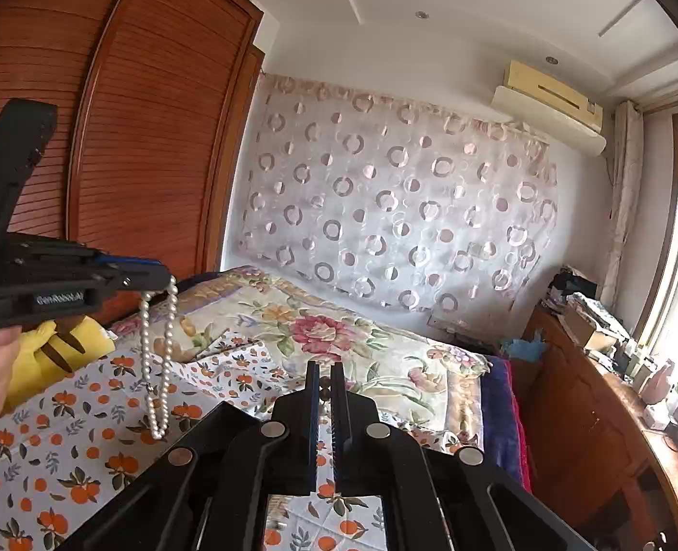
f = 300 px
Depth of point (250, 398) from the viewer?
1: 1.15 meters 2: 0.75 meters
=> 2
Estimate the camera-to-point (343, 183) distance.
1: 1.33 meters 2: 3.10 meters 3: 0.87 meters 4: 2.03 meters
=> 4
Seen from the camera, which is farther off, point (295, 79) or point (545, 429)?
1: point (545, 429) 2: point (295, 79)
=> 2
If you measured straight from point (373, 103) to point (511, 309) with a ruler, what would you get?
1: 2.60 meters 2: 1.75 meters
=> 2
